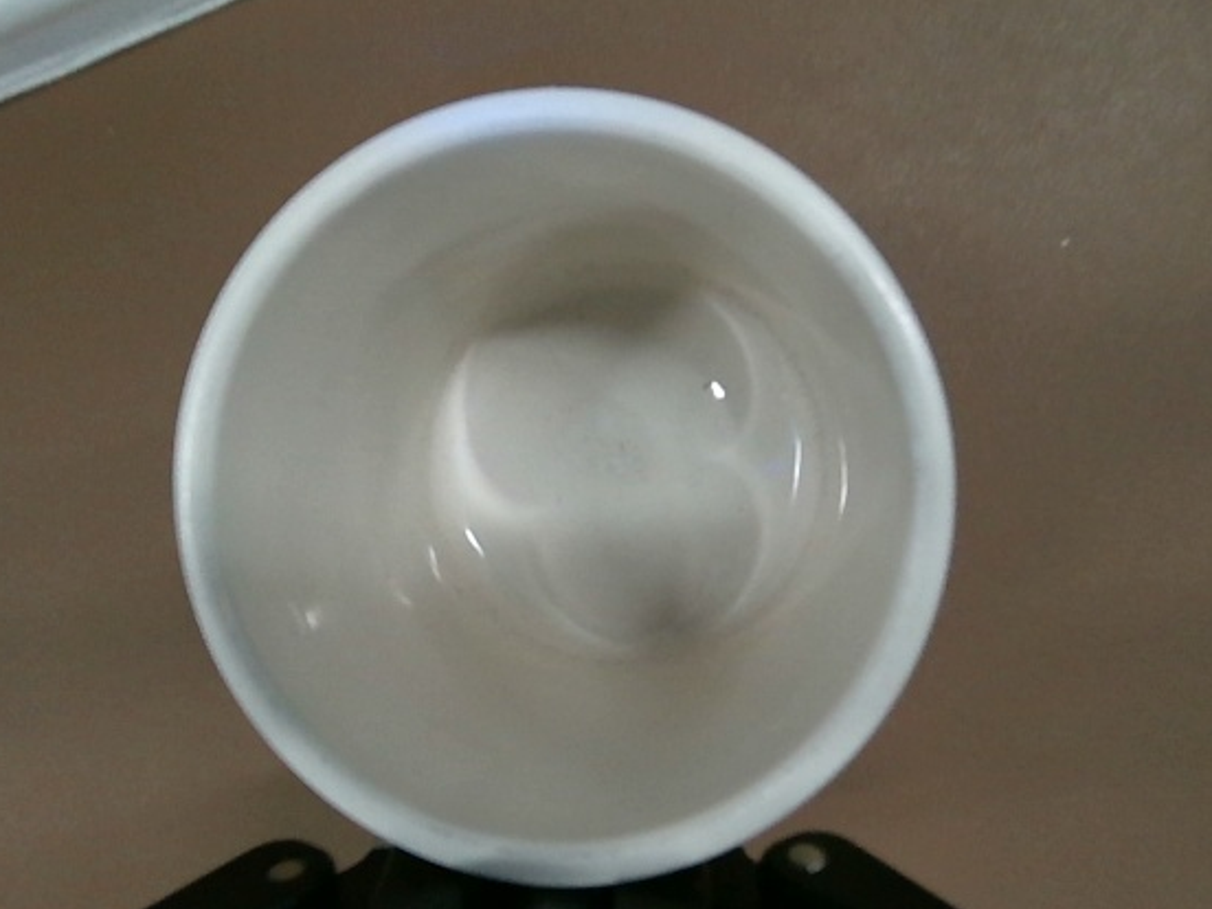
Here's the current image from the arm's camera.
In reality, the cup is 0.104 meters wide.
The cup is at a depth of 0.170 meters.
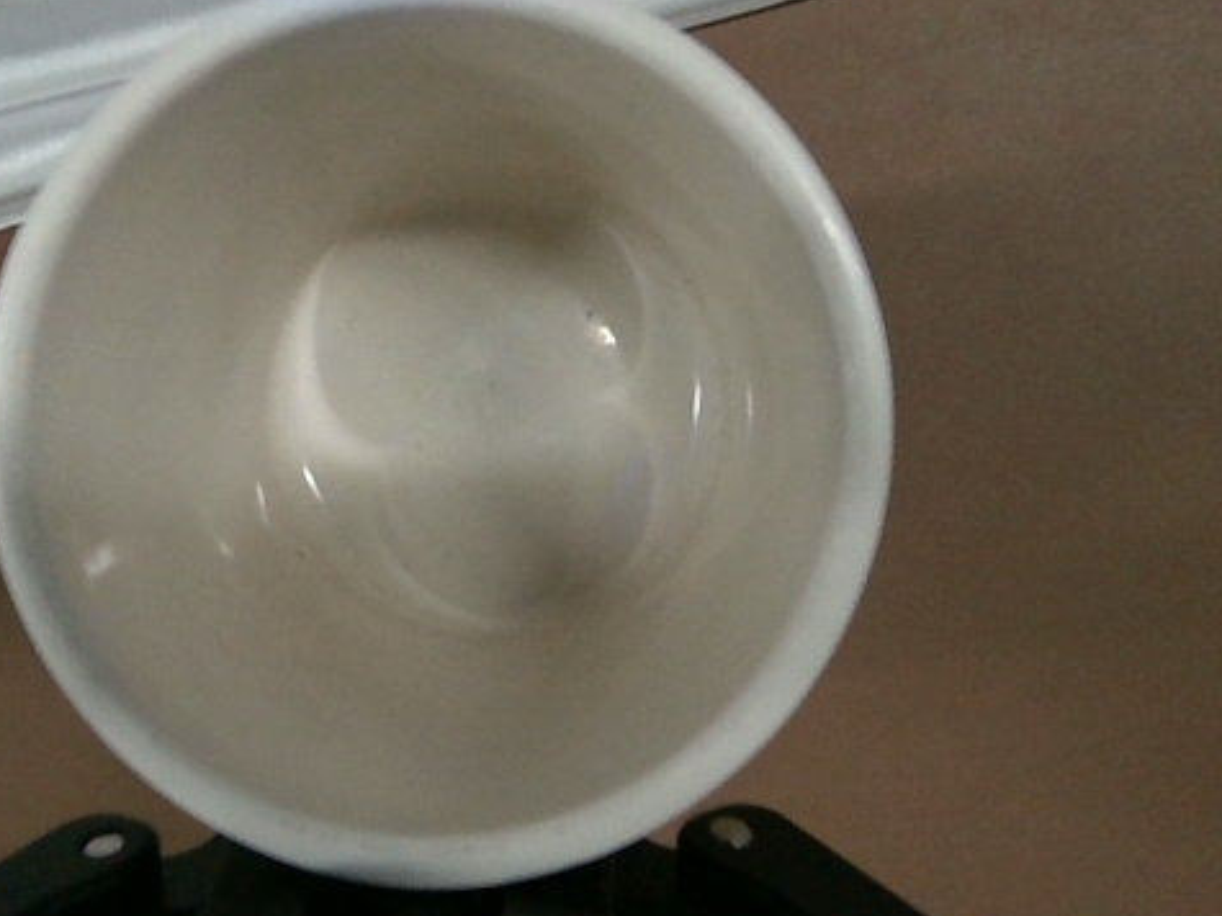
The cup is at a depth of 0.189 meters.
